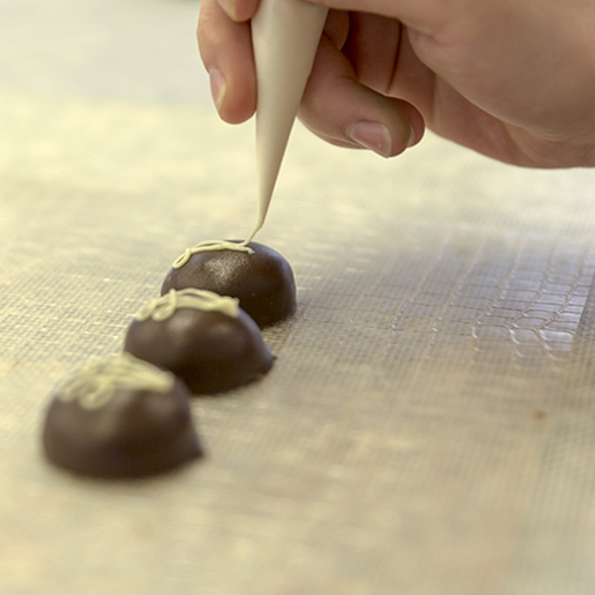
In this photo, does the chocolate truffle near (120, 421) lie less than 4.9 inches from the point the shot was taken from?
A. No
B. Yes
A
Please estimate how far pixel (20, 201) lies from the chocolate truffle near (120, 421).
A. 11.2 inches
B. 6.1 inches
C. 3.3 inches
B
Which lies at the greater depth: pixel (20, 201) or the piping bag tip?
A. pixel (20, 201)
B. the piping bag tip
A
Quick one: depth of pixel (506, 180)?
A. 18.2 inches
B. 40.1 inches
A
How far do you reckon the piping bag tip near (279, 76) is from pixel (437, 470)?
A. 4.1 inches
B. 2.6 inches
A
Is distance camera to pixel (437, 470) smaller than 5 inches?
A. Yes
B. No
B
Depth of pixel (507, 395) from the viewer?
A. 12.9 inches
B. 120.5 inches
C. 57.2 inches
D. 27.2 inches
A
